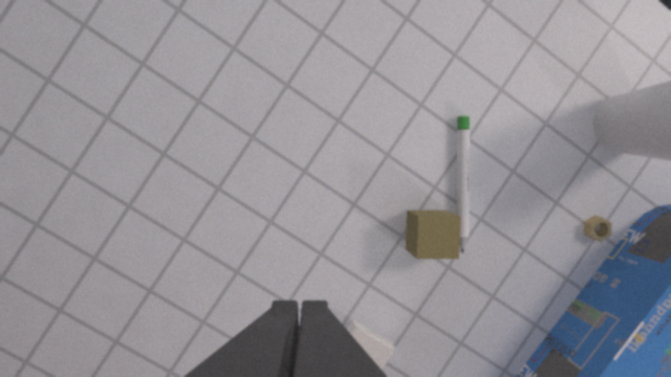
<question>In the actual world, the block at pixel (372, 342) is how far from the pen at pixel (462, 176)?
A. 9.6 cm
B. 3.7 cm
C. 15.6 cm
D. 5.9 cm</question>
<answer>C.</answer>
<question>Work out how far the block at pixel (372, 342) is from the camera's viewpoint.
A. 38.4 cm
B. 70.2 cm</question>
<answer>A.</answer>
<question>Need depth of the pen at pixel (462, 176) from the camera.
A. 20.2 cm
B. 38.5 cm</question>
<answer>B.</answer>
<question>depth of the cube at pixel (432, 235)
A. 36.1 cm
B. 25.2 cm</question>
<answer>A.</answer>
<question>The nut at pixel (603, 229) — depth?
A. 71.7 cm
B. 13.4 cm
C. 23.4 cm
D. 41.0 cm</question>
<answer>D.</answer>
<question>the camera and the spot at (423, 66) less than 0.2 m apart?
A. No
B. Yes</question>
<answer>A.</answer>
